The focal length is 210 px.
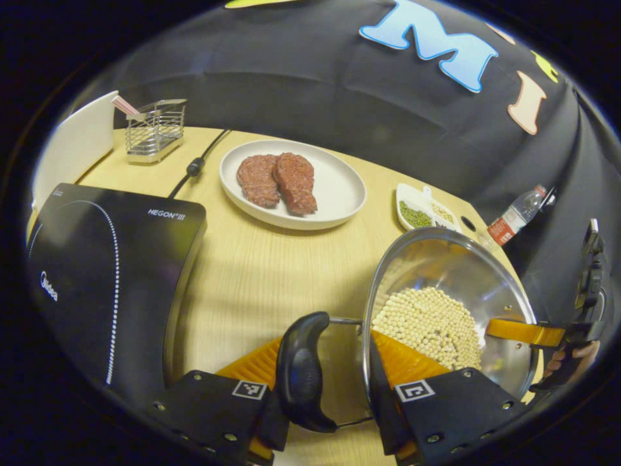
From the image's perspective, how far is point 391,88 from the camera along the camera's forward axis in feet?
1.13

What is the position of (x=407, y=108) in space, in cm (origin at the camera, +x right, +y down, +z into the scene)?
(23.1, -35.8, 38.4)

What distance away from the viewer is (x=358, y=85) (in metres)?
0.34

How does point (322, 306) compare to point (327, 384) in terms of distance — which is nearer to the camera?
point (327, 384)

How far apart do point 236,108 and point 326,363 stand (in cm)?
54.3

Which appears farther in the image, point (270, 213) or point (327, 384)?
point (270, 213)

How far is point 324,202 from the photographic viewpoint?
291 millimetres

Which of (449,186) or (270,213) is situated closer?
(270,213)

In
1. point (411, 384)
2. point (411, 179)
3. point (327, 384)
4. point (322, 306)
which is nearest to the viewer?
point (411, 384)

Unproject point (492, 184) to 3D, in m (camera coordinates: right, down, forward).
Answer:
(0.709, -0.225, 0.557)

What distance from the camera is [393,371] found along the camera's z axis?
0.07m

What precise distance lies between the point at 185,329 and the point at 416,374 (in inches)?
6.57

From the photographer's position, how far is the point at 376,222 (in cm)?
30.8

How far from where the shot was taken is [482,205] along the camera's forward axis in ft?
2.10

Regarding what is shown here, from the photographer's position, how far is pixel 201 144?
0.33 meters

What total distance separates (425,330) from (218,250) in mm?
240

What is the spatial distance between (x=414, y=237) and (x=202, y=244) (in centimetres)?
21.1

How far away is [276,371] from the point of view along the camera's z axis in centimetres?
7.9

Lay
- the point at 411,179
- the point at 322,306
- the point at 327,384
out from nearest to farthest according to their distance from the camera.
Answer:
the point at 327,384
the point at 322,306
the point at 411,179

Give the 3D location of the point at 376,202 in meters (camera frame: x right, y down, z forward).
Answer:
(0.118, -0.063, 0.353)

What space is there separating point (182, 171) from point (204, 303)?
0.23 meters

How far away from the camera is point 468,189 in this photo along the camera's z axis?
585 mm

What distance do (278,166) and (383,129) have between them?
34.4 centimetres
